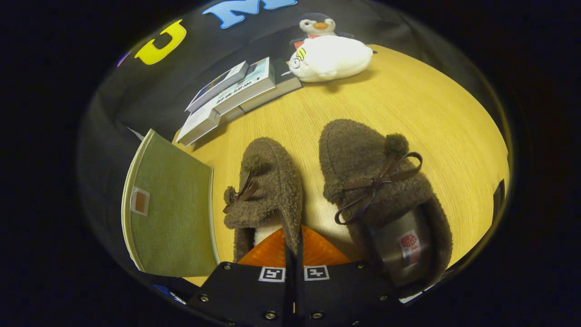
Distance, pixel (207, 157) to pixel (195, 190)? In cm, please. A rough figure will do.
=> 14 cm
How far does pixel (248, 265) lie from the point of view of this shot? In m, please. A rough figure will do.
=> 0.07 m
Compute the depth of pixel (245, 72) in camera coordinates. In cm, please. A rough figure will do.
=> 33 cm
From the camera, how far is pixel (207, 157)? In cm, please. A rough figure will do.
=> 34 cm
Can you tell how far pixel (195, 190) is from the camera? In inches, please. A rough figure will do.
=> 9 in
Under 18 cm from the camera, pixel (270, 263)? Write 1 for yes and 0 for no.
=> 1
